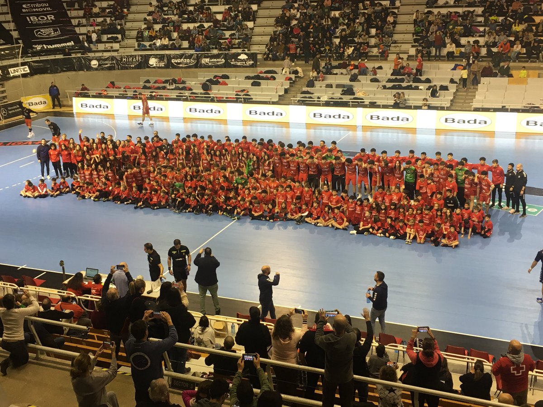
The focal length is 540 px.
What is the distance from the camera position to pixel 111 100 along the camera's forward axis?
37.8 m

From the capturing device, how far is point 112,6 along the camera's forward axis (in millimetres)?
46938

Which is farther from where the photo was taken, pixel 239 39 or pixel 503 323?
pixel 239 39

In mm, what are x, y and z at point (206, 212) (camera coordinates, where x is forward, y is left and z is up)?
(20031, 2393, -342)

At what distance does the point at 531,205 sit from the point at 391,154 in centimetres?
727

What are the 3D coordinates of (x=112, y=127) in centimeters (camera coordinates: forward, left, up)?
(3322, 969, 463)

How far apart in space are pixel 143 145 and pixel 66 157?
364 cm

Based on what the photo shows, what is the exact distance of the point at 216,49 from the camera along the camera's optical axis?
40.9m

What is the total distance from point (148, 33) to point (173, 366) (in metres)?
39.3

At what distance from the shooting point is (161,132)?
103ft

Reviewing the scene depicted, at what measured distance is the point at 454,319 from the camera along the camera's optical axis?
12789mm

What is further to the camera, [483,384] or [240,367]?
[483,384]

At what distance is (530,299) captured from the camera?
44.4 ft

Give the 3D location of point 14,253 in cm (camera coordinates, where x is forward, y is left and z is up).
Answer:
(1753, 828, -160)

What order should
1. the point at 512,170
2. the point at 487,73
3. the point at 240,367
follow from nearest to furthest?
the point at 240,367, the point at 512,170, the point at 487,73

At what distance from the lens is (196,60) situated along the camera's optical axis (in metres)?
40.5

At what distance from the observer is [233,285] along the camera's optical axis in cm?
1488

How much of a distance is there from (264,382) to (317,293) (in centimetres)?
804

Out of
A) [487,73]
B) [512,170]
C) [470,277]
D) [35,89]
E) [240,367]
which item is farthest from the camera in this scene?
[35,89]

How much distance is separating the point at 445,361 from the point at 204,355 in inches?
169

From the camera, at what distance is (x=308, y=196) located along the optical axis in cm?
1900

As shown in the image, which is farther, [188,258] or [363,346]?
[188,258]

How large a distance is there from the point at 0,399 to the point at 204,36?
1487 inches
